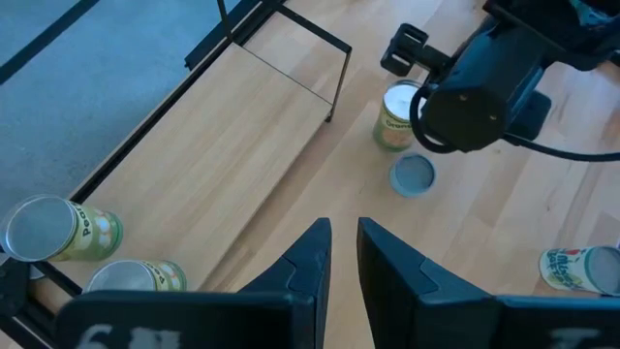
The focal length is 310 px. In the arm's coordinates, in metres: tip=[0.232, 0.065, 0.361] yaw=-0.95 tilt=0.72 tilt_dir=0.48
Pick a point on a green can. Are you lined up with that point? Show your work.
Green can: at (392, 134)
Going straight down, the gripper lands at: (289, 282)
Error right in the picture ≈ 0.143 m
Error up in the picture ≈ 0.206 m
Picture right, in the arm's axes = (cos(yaw), sin(yaw)) = (cos(-0.95), sin(-0.95)) = (0.582, -0.813)
Picture up, in the arm's axes = (-sin(yaw), cos(yaw)) = (0.813, 0.582)
Move = error right × picture right + error up × picture up = 0.143 × (0.582, -0.813) + 0.206 × (0.813, 0.582) = (0.251, 0.004) m
Target = tip + move = (0.232, 0.065) + (0.251, 0.004) = (0.483, 0.069) m
Length of the move = √(0.251² + 0.004²) = 0.251 m
Lined up (within 0.02 m)? 0.251 ≥ 0.02, so no
